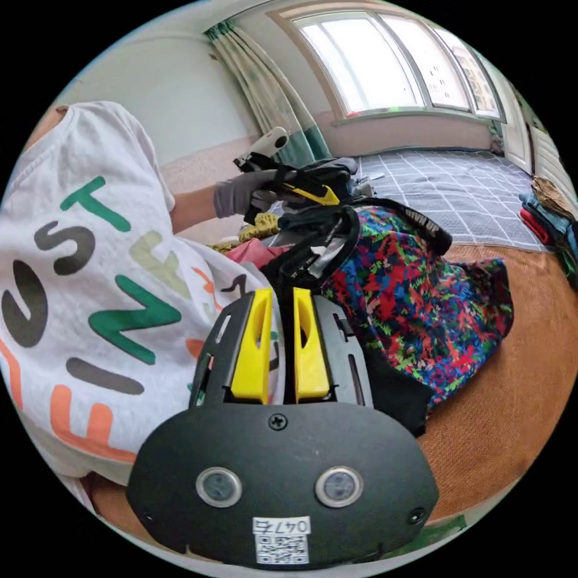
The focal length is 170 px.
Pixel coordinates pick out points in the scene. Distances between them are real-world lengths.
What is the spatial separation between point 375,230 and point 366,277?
0.080 meters

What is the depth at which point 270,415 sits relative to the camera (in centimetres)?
4.6

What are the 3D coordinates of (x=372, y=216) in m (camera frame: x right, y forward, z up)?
(0.153, 0.276, 0.143)

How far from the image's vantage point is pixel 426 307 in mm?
249

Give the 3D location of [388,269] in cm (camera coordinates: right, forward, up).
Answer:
(16.0, 24.9, 3.9)

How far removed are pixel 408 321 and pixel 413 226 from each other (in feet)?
0.612

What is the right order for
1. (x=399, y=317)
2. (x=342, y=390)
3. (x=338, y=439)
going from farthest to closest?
(x=399, y=317)
(x=342, y=390)
(x=338, y=439)

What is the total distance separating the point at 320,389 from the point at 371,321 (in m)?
0.224

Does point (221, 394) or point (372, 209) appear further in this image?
point (372, 209)

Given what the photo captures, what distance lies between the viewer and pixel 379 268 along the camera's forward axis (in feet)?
0.834

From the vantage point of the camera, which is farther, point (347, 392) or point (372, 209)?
point (372, 209)

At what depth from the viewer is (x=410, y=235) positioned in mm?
251

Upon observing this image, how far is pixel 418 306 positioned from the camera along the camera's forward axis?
0.239m

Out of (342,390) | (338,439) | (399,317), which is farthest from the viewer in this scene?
(399,317)

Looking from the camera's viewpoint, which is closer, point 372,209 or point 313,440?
point 313,440

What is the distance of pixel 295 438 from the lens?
40mm

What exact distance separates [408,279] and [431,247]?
3.93 inches

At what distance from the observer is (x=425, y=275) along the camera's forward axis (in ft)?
0.800

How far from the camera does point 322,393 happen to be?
60mm

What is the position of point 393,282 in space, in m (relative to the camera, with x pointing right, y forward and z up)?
(0.167, 0.246, 0.018)

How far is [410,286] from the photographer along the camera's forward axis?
0.240 m

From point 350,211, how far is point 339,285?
135 millimetres

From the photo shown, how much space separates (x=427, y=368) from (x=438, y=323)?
8.6 cm
